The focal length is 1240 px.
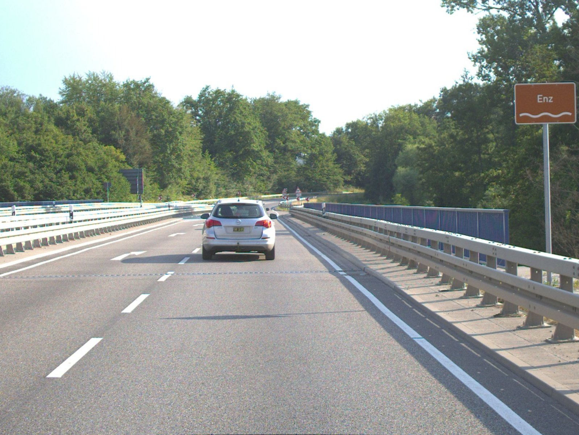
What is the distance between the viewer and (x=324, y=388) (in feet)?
32.0

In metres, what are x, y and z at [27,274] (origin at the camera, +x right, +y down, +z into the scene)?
(-4.98, 1.08, 23.49)

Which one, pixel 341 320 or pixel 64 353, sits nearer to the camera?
pixel 64 353

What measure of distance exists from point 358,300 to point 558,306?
21.2ft

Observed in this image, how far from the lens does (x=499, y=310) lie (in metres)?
15.7

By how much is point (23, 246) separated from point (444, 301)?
17.3 m

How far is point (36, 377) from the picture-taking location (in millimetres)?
10362

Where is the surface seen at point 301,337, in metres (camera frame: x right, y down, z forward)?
(0.13, 1.29, 13.51)

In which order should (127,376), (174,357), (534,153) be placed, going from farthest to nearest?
1. (534,153)
2. (174,357)
3. (127,376)

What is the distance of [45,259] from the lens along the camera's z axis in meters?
29.3

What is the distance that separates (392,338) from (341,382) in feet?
11.0

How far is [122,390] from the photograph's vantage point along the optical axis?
32.1ft

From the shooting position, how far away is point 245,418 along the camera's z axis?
8.42 m

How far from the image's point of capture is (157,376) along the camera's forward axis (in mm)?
10426

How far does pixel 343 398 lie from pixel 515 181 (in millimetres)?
58719

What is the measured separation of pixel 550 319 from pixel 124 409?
6.16m

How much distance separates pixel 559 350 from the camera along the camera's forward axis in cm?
1175

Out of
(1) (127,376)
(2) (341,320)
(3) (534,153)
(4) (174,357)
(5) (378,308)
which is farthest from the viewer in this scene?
(3) (534,153)

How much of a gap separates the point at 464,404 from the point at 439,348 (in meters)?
3.49

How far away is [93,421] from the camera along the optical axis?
8273mm

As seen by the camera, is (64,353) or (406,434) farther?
(64,353)

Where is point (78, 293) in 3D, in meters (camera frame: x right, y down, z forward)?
(-3.22, 1.16, 18.88)

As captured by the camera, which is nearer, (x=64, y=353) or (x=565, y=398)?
(x=565, y=398)
